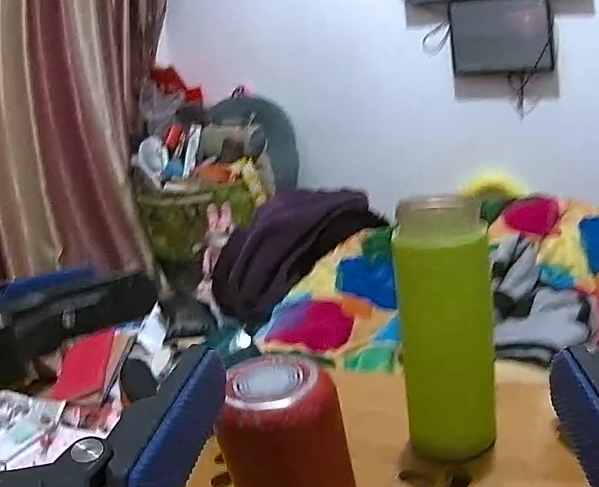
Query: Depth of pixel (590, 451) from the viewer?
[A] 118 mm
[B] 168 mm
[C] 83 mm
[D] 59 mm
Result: [C]
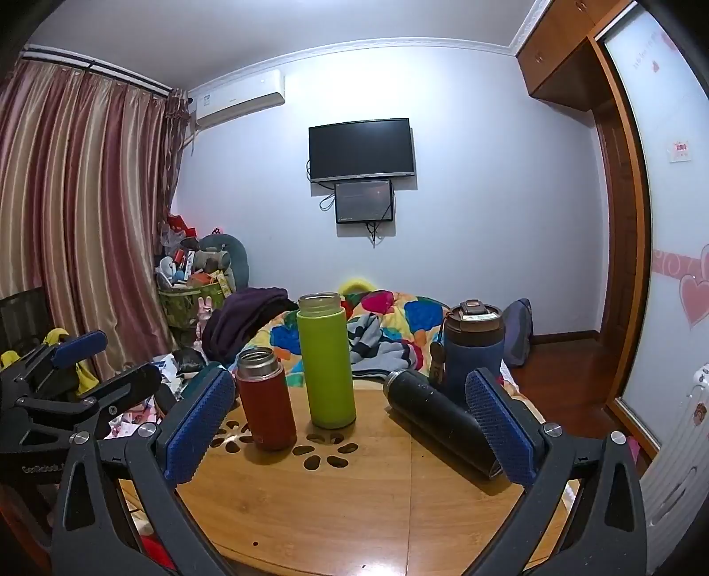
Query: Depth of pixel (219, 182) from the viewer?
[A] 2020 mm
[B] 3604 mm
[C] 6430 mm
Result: [A]
